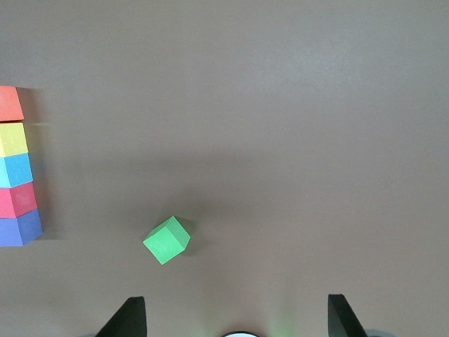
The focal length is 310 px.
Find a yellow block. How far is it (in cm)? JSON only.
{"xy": [13, 142], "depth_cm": 58.7}
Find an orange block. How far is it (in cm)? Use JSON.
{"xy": [11, 112], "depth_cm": 57.5}
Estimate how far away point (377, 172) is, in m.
0.630
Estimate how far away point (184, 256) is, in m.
0.683
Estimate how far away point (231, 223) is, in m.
0.662
